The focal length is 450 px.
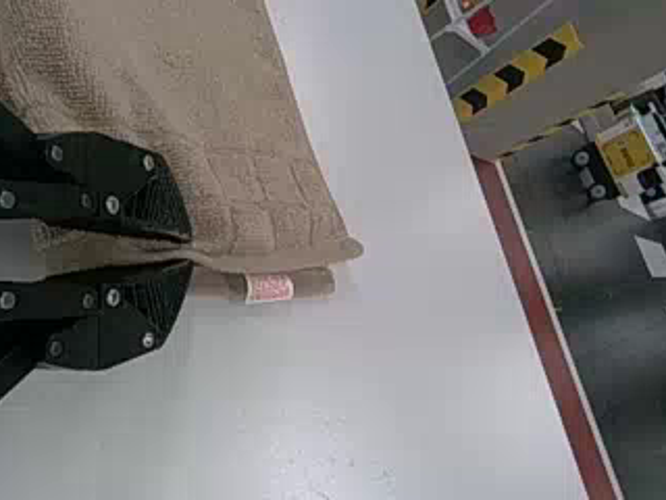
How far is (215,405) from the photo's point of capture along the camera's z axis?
0.689 feet

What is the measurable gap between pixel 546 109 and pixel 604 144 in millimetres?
2475

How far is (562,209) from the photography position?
3911 millimetres

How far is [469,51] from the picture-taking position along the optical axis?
2.101m

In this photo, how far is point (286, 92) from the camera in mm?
315

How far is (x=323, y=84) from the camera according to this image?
366 millimetres

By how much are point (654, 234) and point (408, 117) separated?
7968mm

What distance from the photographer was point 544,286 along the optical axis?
2948mm

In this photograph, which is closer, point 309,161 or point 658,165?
point 309,161

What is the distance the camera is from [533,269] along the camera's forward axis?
2.893 m

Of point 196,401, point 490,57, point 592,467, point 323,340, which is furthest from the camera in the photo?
point 592,467

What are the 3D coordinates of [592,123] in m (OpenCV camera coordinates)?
(3.184, -1.548, 5.426)

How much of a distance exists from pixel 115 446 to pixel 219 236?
4.22 inches

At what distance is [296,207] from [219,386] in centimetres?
11.9

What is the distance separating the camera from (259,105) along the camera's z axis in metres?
0.297

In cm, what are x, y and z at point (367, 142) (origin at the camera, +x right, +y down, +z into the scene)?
(2.9, -9.0, 37.7)

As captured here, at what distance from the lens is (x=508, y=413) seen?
1.219 ft

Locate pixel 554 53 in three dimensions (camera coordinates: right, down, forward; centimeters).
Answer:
(95.7, -84.9, 190.8)

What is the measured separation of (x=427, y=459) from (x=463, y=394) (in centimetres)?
6.8

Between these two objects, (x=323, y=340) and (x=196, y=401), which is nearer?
(x=196, y=401)

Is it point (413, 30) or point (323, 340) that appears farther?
point (413, 30)

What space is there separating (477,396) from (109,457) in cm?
26.8

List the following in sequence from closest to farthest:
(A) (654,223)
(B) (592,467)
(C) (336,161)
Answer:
(C) (336,161) → (B) (592,467) → (A) (654,223)
